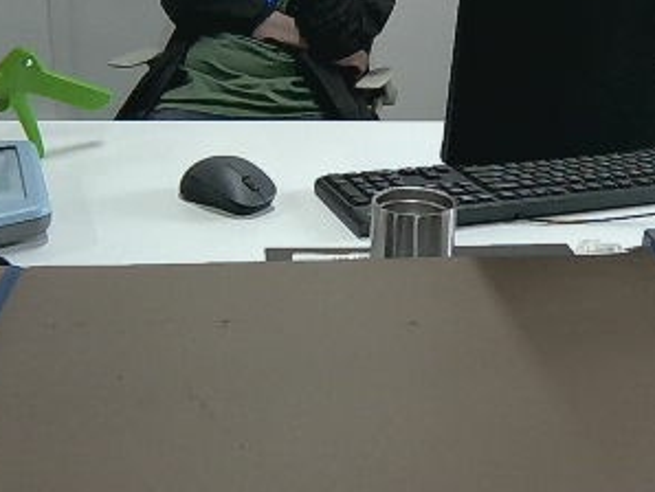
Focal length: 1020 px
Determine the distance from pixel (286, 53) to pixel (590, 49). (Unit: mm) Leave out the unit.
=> 1370
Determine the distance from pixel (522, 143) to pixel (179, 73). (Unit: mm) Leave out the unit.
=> 1424
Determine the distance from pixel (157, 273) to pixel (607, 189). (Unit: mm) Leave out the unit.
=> 572
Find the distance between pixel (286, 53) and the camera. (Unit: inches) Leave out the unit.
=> 79.8
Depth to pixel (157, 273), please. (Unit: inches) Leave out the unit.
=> 24.2
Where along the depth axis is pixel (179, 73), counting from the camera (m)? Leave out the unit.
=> 2.046
